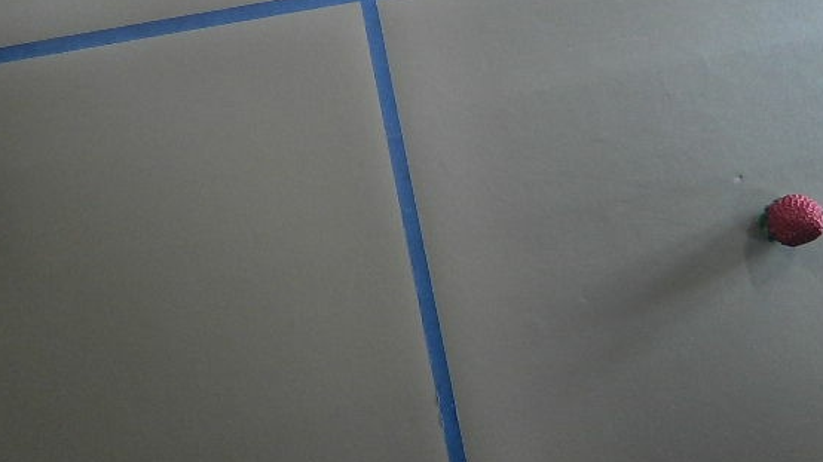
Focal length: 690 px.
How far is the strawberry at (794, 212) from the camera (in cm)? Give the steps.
Actual size ≈ 3.0 cm
Edge pixels: (794, 195), (794, 245)
Apparent size = 245 - 195 = 50 px
Depth = focal length * actual size / apparent size = 690 * 3.0 / 50 = 41.4 cm
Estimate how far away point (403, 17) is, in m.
0.434
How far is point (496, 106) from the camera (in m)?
0.429
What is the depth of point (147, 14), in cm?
42.9
